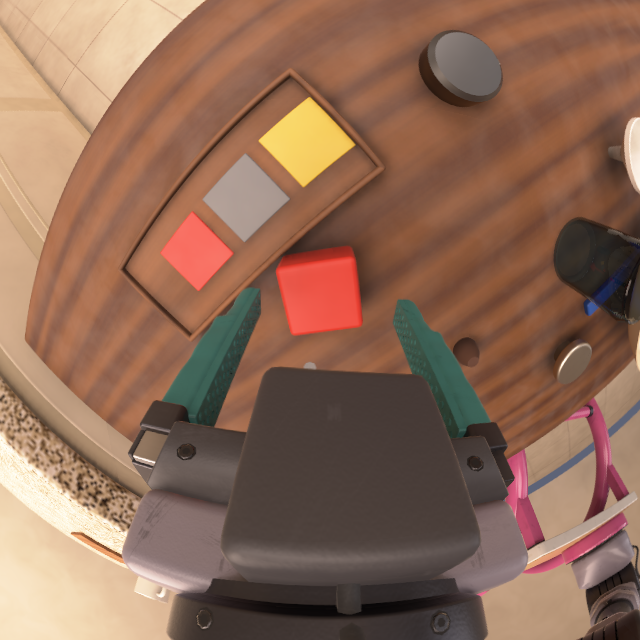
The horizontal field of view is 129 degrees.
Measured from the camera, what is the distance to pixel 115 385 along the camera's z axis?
11.75 inches

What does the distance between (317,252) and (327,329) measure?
0.187ft

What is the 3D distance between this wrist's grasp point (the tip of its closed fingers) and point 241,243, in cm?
8.9

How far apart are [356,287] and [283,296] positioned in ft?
0.17

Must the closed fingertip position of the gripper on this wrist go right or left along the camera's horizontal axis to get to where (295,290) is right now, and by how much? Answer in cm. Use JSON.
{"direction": "left", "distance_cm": 2.2}

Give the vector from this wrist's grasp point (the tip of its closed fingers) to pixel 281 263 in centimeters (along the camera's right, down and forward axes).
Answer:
(-3.2, -3.1, 2.6)

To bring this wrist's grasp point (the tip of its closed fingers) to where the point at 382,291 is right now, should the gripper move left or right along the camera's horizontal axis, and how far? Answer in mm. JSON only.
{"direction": "right", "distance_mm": 47}

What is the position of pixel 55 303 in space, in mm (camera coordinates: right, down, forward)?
(-327, -20, 241)

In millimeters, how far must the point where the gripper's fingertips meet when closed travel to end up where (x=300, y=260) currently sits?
44

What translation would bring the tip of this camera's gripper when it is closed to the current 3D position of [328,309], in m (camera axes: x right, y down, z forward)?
(0.001, 0.001, 0.031)

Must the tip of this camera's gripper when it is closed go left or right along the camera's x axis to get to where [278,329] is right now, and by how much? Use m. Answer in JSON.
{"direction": "left", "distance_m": 0.042}

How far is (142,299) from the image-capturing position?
9.35 inches

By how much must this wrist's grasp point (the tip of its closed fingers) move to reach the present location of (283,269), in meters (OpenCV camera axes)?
(-0.029, -0.025, 0.018)

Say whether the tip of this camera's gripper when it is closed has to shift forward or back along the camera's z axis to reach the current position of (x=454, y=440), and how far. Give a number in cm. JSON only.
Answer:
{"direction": "back", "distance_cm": 10.7}

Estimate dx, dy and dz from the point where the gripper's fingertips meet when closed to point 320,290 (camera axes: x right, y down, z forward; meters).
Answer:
(-0.005, -0.012, 0.024)

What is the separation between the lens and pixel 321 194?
0.610 feet

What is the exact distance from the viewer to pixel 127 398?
1.013 feet

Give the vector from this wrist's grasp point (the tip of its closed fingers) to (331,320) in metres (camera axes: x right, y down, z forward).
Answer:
(0.003, 0.009, 0.035)

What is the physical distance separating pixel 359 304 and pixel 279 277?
0.06m

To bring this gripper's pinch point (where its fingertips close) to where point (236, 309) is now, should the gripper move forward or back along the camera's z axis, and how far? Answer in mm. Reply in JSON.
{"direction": "back", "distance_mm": 32}
